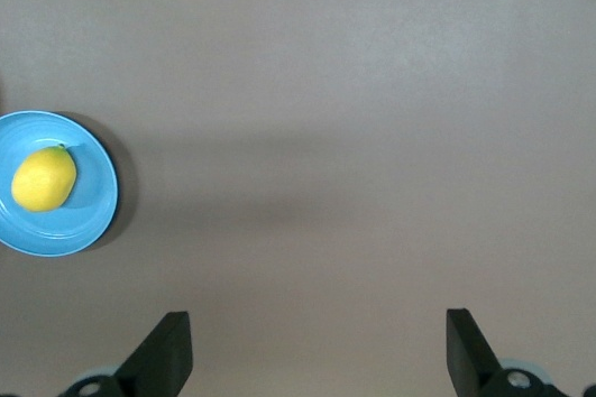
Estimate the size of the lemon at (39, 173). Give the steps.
Actual size ≈ 7.2 cm
Edge pixels: (30, 154), (56, 206)
Apparent size = √((56 − 30)² + (206 − 154)²) = 58 px
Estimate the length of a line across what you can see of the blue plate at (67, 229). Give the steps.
Actual size ≈ 19.5 cm
Edge pixels: (52, 113), (52, 256)
Apparent size = 256 − 113 = 143 px
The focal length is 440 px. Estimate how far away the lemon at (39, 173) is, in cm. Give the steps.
Depth = focal length × actual size / apparent size = 440 × 7.2 / 58 = 54.6 cm
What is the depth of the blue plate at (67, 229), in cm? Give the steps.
Depth = focal length × actual size / apparent size = 440 × 19.5 / 143 = 60.0 cm
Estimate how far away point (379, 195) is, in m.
0.603
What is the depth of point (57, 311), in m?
0.628
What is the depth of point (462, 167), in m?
0.597
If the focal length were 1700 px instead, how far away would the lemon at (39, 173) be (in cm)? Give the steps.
Depth = focal length × actual size / apparent size = 1700 × 7.2 / 58 = 211.0 cm
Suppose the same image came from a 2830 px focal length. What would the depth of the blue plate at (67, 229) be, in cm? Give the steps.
Depth = focal length × actual size / apparent size = 2830 × 19.5 / 143 = 385.9 cm
